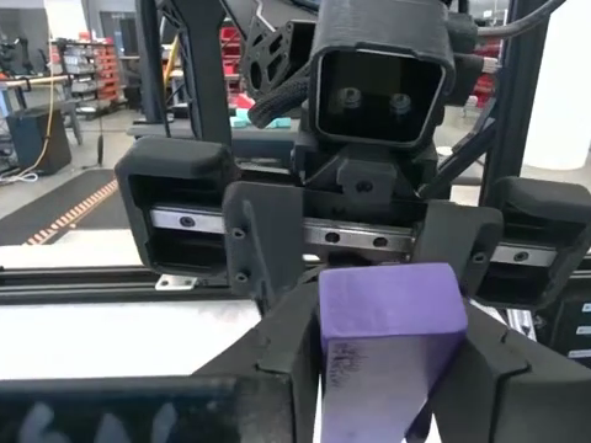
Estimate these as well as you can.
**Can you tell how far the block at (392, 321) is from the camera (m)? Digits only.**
0.072

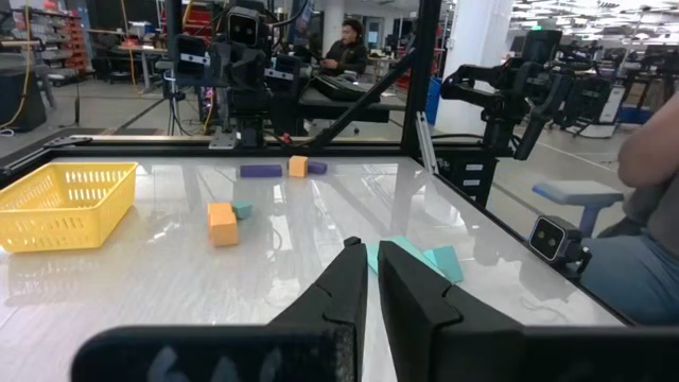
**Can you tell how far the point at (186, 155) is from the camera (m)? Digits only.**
0.775

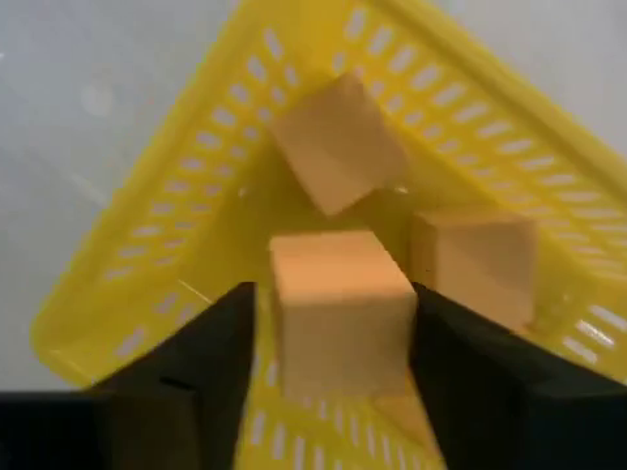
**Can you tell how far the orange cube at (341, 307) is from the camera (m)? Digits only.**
0.090

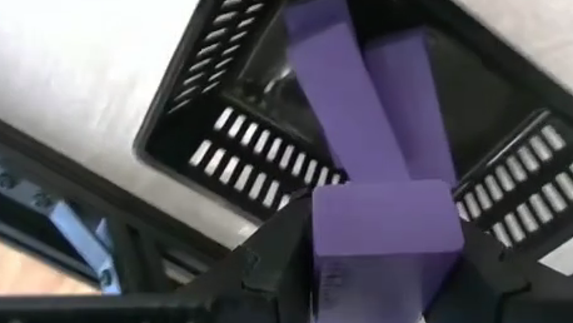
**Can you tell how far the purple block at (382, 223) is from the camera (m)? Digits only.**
0.073

